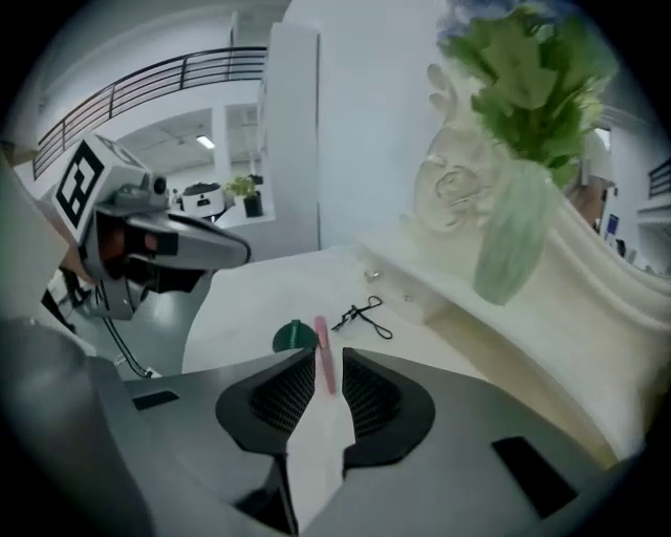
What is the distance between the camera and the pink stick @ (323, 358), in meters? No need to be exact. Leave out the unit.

0.17

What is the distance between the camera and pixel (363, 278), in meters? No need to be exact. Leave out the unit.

0.29

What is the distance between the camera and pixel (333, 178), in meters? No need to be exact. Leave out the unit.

0.64

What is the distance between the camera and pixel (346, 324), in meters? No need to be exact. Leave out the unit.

0.21

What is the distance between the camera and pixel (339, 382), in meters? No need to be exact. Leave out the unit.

0.14

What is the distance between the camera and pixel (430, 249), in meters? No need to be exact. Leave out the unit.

0.23

